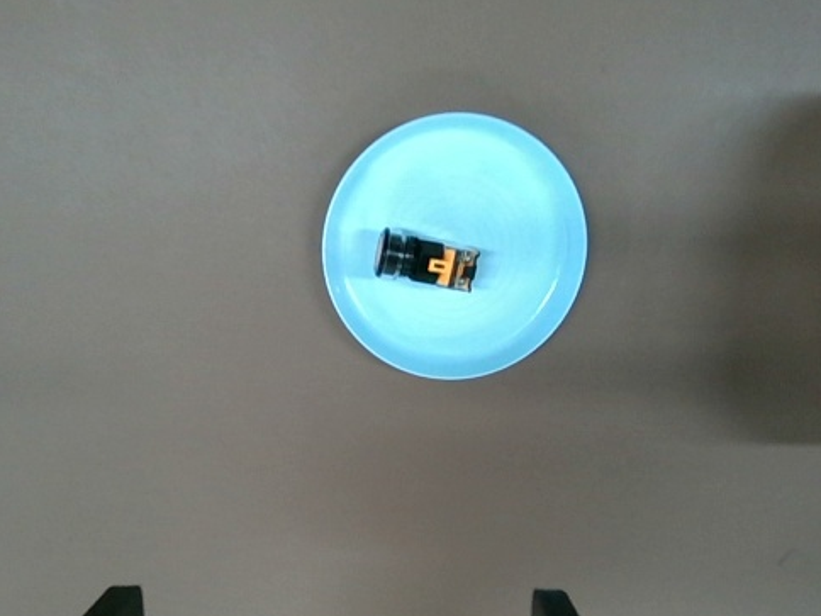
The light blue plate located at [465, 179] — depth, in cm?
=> 46.0
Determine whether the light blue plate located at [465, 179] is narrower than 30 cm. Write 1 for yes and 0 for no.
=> 1
